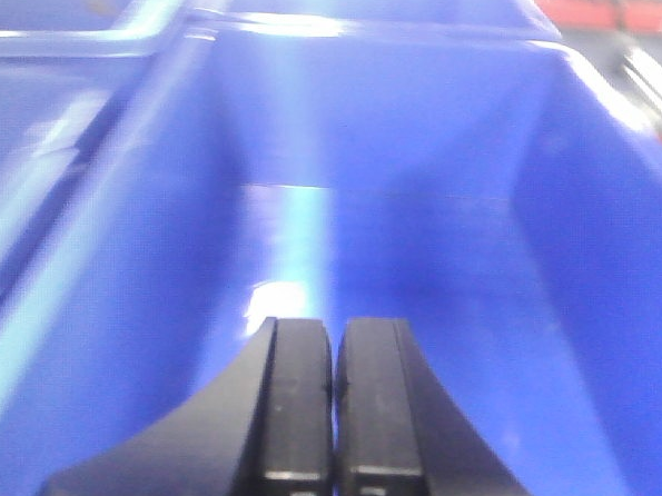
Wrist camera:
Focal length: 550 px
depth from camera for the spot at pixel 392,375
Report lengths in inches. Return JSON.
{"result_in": 4.0}
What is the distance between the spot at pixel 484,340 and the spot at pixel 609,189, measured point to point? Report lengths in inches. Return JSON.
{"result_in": 5.6}
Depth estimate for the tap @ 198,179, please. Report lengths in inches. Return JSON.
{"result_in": null}
